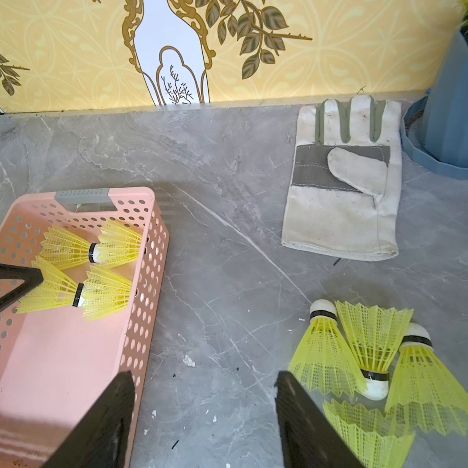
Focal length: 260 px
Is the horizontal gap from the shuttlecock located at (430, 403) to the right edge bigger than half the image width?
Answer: No
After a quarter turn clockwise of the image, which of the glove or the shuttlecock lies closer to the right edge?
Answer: The glove
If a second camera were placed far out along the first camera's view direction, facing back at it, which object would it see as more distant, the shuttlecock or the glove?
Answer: The shuttlecock
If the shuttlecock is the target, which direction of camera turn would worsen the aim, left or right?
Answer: Left
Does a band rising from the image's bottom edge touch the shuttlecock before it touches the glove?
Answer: Yes
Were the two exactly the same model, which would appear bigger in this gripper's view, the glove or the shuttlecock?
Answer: The shuttlecock
